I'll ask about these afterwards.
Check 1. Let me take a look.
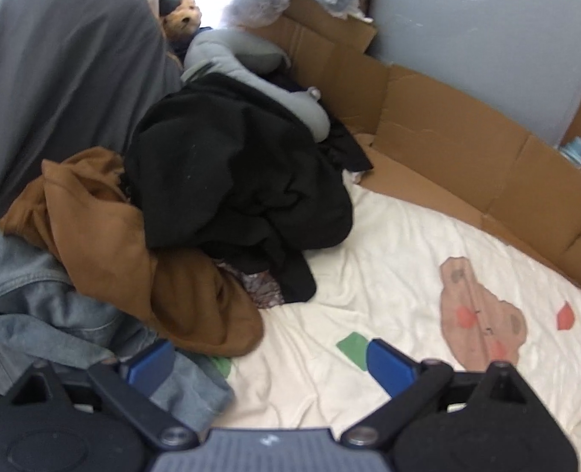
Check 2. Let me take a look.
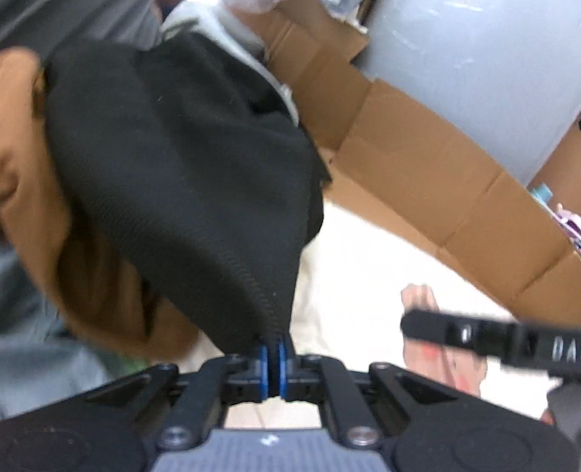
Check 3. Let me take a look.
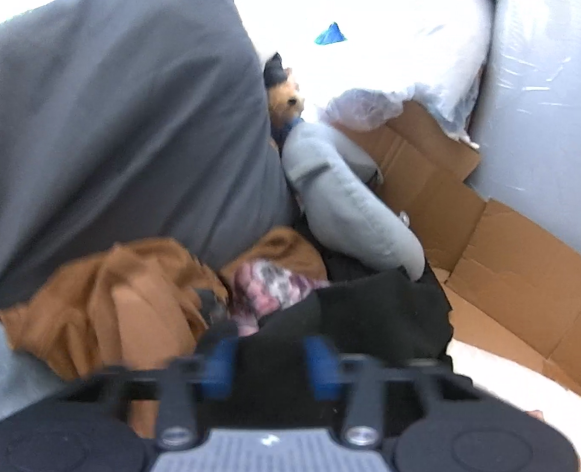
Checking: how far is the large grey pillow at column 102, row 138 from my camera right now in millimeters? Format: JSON {"estimate_mm": 226}
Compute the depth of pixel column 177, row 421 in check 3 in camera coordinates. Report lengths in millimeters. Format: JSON {"estimate_mm": 60}
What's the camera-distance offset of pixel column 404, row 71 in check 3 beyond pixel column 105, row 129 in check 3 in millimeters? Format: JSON {"estimate_mm": 238}
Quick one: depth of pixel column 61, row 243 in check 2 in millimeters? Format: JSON {"estimate_mm": 181}
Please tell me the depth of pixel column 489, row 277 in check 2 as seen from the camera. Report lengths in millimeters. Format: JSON {"estimate_mm": 597}
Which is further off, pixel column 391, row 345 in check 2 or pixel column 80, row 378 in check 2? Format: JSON {"estimate": "pixel column 391, row 345 in check 2"}
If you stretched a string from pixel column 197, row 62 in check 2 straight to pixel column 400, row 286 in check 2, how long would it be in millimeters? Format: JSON {"estimate_mm": 409}
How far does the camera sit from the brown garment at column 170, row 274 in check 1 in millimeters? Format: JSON {"estimate_mm": 331}
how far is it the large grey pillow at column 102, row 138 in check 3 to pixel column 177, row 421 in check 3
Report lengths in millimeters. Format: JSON {"estimate_mm": 247}
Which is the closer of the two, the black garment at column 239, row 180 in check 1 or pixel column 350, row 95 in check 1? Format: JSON {"estimate": "black garment at column 239, row 180 in check 1"}
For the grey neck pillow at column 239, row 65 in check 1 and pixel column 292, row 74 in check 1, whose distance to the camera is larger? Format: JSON {"estimate": "pixel column 292, row 74 in check 1"}
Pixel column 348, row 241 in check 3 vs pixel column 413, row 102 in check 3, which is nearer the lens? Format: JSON {"estimate": "pixel column 348, row 241 in check 3"}
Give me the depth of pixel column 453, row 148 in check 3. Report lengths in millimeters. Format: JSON {"estimate_mm": 503}
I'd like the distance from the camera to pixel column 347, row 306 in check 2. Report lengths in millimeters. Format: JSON {"estimate_mm": 404}
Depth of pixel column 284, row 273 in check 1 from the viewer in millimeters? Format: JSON {"estimate_mm": 433}
